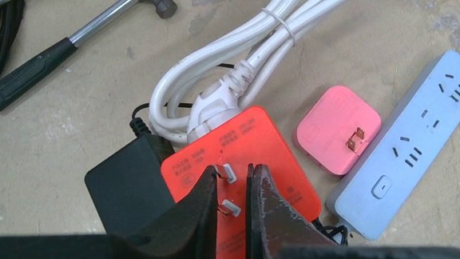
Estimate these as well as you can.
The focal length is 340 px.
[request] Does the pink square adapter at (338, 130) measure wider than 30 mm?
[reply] yes
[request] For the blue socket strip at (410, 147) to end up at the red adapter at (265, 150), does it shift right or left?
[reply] left
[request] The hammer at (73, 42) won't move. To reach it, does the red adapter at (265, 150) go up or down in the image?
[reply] up
